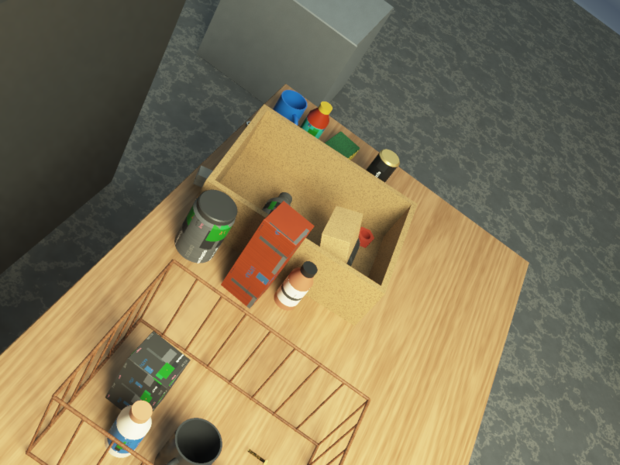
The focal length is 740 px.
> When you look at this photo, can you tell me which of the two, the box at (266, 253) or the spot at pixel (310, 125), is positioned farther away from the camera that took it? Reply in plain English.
Probably the spot at pixel (310, 125).
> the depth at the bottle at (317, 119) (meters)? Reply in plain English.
Maybe 1.70 m.
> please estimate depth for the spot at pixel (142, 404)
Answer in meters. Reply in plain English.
1.06 m, roughly.
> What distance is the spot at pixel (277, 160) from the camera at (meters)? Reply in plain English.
It's 1.66 m away.
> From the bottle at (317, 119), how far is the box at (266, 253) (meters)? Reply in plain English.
Looks like 0.51 m.
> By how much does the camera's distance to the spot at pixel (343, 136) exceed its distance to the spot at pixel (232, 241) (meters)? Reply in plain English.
Close to 0.35 m.
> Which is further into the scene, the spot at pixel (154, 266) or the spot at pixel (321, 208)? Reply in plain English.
The spot at pixel (321, 208) is the more distant one.
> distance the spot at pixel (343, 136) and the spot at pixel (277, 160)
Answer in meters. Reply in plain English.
The distance is about 0.22 m.
